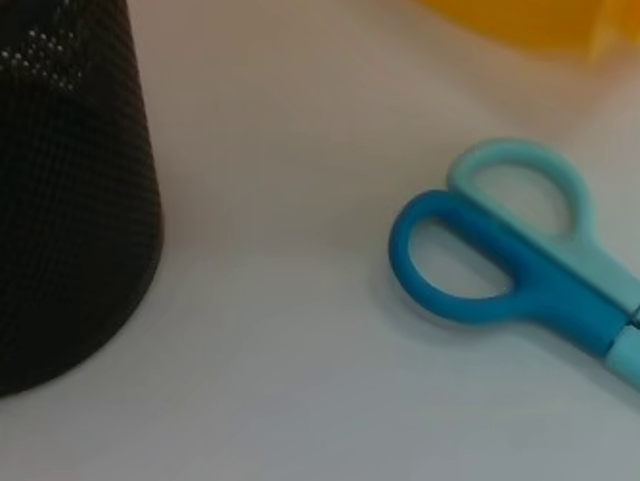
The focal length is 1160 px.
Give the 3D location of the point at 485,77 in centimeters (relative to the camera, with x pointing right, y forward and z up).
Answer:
(4.1, 28.9, 4.1)

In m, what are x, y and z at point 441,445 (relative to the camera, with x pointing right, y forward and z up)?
(0.025, 0.239, -0.042)

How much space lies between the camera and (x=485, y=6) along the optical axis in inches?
10.93

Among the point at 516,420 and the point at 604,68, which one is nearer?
the point at 516,420

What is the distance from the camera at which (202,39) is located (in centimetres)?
29.3

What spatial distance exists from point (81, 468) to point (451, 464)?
74mm

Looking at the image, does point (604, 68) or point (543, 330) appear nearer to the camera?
point (543, 330)

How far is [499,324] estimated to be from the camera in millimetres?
253

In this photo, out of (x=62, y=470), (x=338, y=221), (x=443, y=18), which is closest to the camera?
(x=62, y=470)

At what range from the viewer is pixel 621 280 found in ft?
0.822

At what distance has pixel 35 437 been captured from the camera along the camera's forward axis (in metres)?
0.238

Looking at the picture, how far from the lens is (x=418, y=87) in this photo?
0.943 feet

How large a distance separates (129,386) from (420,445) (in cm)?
6.1

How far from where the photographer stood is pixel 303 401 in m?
0.243

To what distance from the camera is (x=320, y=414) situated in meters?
0.242

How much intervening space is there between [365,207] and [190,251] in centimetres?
4.1

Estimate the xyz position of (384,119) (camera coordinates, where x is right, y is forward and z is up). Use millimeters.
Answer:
(16, 282, 29)

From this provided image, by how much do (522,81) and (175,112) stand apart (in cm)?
8.6

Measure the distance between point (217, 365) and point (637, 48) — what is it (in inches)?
5.37

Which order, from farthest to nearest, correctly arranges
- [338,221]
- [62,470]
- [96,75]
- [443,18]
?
[443,18], [338,221], [62,470], [96,75]

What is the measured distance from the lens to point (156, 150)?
0.275 m

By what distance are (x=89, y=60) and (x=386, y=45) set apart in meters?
0.121

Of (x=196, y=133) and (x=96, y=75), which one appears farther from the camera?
(x=196, y=133)
